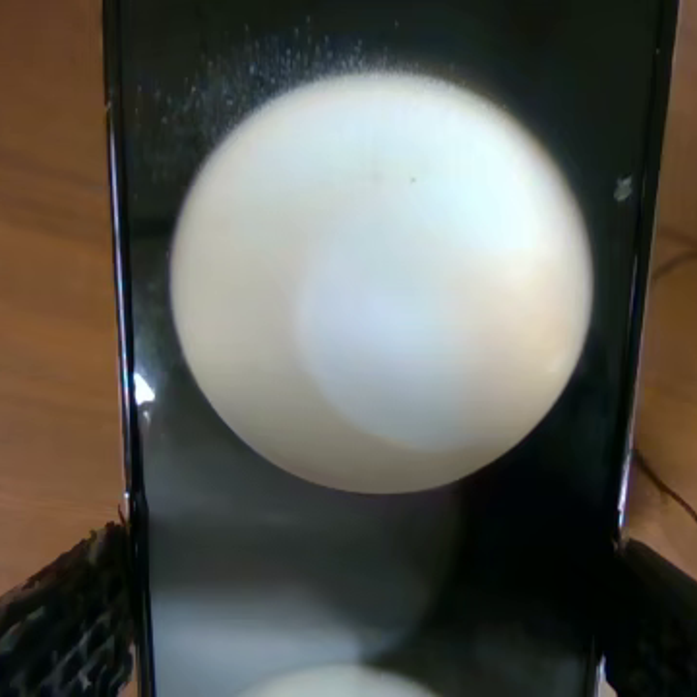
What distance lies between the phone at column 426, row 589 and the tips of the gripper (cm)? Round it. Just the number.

1

